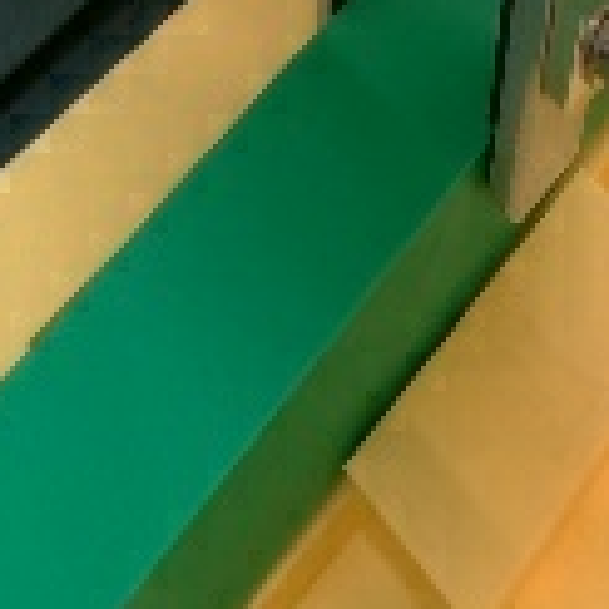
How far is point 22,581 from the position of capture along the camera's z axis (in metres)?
0.112

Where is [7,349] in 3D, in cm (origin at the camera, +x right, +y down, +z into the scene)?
(-6.1, 0.7, 16.9)

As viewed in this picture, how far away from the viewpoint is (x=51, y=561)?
11.2 centimetres

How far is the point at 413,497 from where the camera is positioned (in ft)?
0.463

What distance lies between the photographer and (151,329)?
12.2cm

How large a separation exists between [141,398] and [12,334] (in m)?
0.063

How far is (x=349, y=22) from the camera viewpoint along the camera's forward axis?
0.140 m

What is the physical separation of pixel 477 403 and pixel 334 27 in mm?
59

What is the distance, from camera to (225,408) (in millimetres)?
116

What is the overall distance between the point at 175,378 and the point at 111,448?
0.012 meters

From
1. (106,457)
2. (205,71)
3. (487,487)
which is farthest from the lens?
(205,71)

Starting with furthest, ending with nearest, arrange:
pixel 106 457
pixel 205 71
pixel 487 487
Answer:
pixel 205 71
pixel 487 487
pixel 106 457

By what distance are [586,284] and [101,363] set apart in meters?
0.092

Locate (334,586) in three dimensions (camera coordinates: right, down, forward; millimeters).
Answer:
(6, 42, 159)

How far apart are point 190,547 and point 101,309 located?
0.103 ft

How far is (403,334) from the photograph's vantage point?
13.8 cm

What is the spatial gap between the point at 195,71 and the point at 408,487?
9.4 cm

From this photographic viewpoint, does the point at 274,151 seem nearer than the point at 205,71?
Yes

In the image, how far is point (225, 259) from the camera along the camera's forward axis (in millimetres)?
125

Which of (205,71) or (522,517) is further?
(205,71)

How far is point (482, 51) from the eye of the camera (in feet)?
0.438

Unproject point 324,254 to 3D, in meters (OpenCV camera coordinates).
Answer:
(0.003, -0.006, 0.123)

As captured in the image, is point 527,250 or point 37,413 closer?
point 37,413
